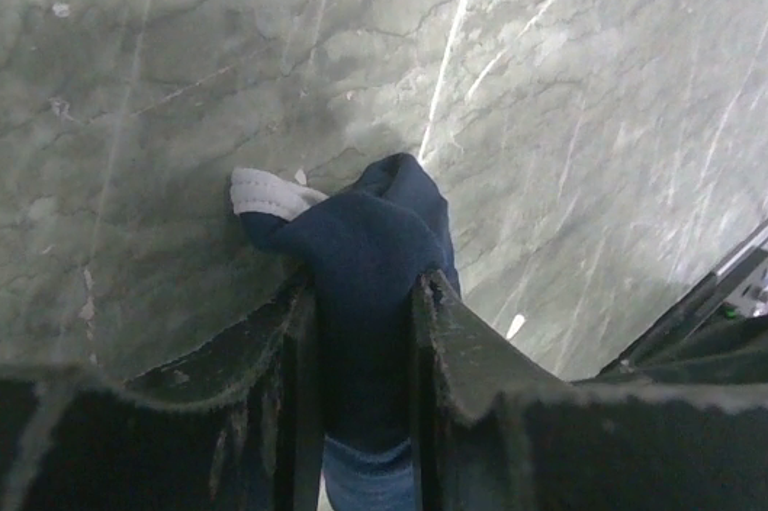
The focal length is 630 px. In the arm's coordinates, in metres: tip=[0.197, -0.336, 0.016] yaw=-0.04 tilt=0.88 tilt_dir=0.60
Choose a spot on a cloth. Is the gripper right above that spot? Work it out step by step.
Cloth: at (368, 235)
Spot straight below the gripper: (345, 245)
Offset right in the image ≈ -0.012 m, after correcting for the viewing angle (in raw pixels, the point is right of the landing spot)
Offset up in the image ≈ 0.016 m
Image right, in the arm's axes = (cos(yaw), sin(yaw)) = (cos(-0.04), sin(-0.04)) = (0.999, -0.040)
Image up, in the arm's axes = (-sin(yaw), cos(yaw)) = (0.040, 0.999)
Move = offset right · image right + offset up · image up = -0.012 · (0.999, -0.040) + 0.016 · (0.040, 0.999) = (-0.011, 0.016) m
Target = tip + move = (0.197, -0.336) + (-0.011, 0.016) = (0.186, -0.320) m
Distance to move = √((-0.011)² + 0.016²) = 0.019 m
Lined up (within 0.02 m)? 0.019 < 0.02, so yes
